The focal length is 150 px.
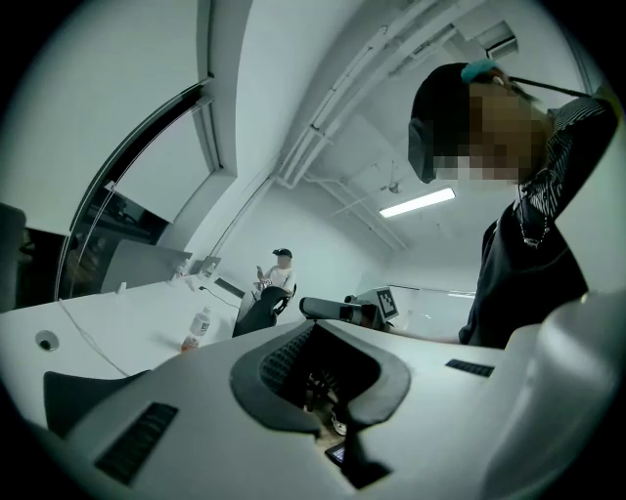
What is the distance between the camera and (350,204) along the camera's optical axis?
9.193 feet

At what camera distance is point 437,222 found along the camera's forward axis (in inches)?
97.02

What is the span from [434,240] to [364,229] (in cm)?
177.4

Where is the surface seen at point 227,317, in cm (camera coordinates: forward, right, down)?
(91.7, -60.9, 47.3)

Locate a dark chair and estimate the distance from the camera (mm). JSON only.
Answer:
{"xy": [256, 311], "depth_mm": 866}

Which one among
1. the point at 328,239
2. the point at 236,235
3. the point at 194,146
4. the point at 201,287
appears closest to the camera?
the point at 194,146

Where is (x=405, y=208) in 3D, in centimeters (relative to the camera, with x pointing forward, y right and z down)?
(197.2, 137.9, -64.6)

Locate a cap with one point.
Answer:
(283, 253)

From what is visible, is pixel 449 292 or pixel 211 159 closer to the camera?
pixel 211 159

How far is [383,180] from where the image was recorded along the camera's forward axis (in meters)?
2.32

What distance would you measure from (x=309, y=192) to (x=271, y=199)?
79.4cm

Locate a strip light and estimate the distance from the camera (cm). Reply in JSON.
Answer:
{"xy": [419, 204], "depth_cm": 175.7}

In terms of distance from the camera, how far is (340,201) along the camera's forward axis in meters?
3.00

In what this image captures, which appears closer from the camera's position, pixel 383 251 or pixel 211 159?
pixel 211 159

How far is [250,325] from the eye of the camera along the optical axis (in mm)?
800

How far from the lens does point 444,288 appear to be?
2.42 m

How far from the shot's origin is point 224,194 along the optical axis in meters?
1.12

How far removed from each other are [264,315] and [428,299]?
3342mm

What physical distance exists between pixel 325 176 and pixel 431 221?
93.65 inches

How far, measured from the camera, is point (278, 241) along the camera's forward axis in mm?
2586
